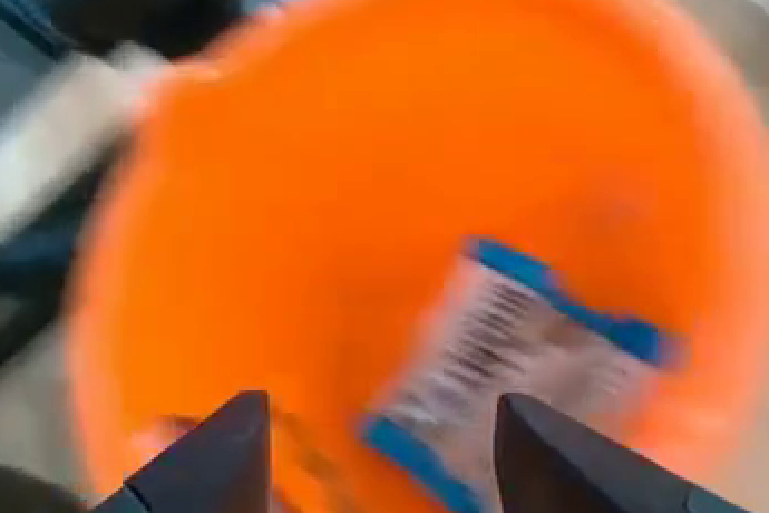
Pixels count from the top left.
Q1. Tell me if the orange bucket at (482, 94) is further right than the fingers. (yes/no)
A1. yes

Q2. Estimate the vertical offset, in the end effector's frame, from the end-effector axis to the orange bucket.
A2. up 4.1 centimeters

Q3. How far forward is the orange bucket, measured from the fingertips along where the gripper points?
A3. approximately 11.5 centimeters

